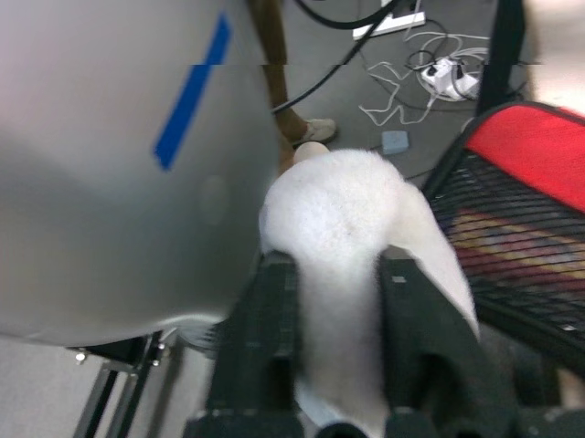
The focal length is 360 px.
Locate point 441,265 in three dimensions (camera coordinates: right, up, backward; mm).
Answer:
(41, -13, -96)

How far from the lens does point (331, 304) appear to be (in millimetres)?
81

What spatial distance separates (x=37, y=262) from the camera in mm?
95

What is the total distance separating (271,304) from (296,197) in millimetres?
31

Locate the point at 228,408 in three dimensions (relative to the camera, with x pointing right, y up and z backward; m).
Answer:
(-0.009, -0.030, -0.056)

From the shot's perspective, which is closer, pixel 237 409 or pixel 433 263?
pixel 237 409

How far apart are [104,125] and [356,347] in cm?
9.0

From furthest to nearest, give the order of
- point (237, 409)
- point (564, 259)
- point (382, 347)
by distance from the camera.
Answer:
1. point (564, 259)
2. point (382, 347)
3. point (237, 409)

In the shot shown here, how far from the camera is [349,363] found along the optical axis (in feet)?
0.259

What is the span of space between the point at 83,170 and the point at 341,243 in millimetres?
72

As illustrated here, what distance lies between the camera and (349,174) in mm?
97

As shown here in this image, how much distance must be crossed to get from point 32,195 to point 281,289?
2.68 inches

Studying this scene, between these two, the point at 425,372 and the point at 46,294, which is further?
the point at 46,294

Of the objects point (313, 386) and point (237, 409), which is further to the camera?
point (313, 386)

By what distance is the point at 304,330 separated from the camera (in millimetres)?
80

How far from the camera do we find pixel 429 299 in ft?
0.239

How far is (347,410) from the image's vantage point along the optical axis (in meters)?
0.081

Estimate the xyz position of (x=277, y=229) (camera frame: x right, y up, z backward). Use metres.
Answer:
(-0.003, -0.003, -0.091)

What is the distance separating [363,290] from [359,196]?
0.96 inches

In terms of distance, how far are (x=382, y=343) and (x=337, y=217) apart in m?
0.030

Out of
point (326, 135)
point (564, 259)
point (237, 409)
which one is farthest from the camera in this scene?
point (326, 135)

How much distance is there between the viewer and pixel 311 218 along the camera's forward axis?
8.8 cm

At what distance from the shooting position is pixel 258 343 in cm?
6.5
